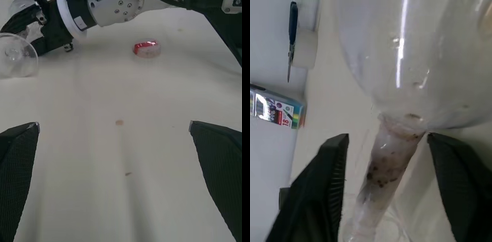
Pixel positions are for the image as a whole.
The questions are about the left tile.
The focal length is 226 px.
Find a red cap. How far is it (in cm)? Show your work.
Pixel: (146, 48)
Edge pixels: (133, 48), (161, 48)
Span in pixels = 161 - 133 = 28 px
Real span ≈ 4.0 cm
Depth = focal length * real span / span in pixels = 226 * 4.0 / 28 = 32.3 cm
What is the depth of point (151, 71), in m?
0.298
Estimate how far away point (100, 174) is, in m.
0.200
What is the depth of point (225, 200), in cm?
7.7
